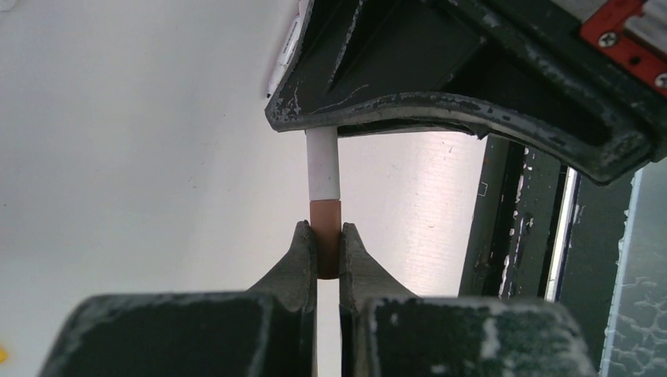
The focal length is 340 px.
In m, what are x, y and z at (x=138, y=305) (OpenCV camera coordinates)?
(-0.020, 0.012, 0.034)

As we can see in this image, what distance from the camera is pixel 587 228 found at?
1.095 ft

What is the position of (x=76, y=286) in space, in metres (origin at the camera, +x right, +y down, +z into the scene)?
(-0.223, 0.083, 0.288)

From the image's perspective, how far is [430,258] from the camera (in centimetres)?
32.2

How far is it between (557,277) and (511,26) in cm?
34.8

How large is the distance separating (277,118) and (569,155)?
4.10 inches

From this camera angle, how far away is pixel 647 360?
1.120ft

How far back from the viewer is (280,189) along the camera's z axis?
0.306 meters

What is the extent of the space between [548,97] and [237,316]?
6.9cm

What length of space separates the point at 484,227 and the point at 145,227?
31.5 centimetres

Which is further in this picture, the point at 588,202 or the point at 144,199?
the point at 588,202

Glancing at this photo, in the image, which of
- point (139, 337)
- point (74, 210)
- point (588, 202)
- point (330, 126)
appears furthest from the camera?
point (588, 202)

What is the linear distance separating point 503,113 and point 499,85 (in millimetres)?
10

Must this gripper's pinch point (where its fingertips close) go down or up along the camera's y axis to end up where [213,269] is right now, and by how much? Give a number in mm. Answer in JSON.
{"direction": "down", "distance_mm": 54}

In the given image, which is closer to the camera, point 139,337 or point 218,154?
point 139,337

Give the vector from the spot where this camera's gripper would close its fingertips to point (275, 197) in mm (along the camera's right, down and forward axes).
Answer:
(-52, -11, 156)

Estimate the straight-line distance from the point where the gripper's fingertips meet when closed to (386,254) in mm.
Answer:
180

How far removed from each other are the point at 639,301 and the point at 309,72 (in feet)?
1.365

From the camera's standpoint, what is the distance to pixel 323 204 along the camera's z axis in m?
0.130

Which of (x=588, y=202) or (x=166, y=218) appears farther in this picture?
(x=588, y=202)

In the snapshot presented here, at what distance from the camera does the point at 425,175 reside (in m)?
0.321

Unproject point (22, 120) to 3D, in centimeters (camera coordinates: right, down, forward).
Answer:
(-26.4, -5.8, 28.2)

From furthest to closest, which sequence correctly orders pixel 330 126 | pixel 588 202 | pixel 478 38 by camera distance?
1. pixel 588 202
2. pixel 330 126
3. pixel 478 38

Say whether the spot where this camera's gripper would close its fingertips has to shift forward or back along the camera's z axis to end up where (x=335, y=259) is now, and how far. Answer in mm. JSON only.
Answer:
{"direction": "back", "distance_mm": 49}

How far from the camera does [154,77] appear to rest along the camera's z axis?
29.4 cm

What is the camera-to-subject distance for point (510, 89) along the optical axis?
7.2 cm

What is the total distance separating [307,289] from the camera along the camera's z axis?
79mm
